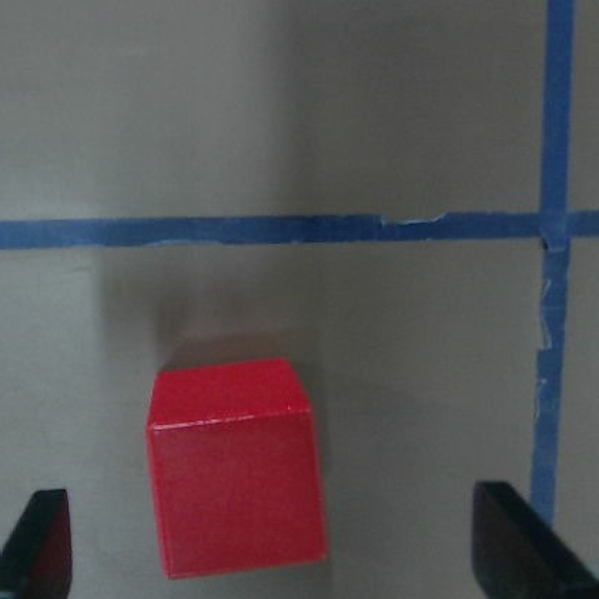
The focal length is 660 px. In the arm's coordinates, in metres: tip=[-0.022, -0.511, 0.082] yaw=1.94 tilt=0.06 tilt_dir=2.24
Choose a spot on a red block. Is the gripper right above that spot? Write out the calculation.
Red block: at (231, 432)
Going straight down, the gripper lands at: (253, 454)
Offset right in the picture ≈ -0.006 m
Offset up in the picture ≈ 0.007 m
Picture right, in the arm's axes = (cos(yaw), sin(yaw)) = (cos(1.94), sin(1.94)) = (-0.361, 0.933)
Picture up, in the arm's axes = (-sin(yaw), cos(yaw)) = (-0.933, -0.361)
Move = offset right · picture right + offset up · picture up = -0.006 · (-0.361, 0.933) + 0.007 · (-0.933, -0.361) = (-0.004, -0.008) m
Goal = tip + move = (-0.022, -0.511) + (-0.004, -0.008) = (-0.026, -0.519) m
Length of the move = √((-0.004)² + (-0.008)²) = 0.009 m
Lined up (within 0.02 m)? 0.009 < 0.02, so yes
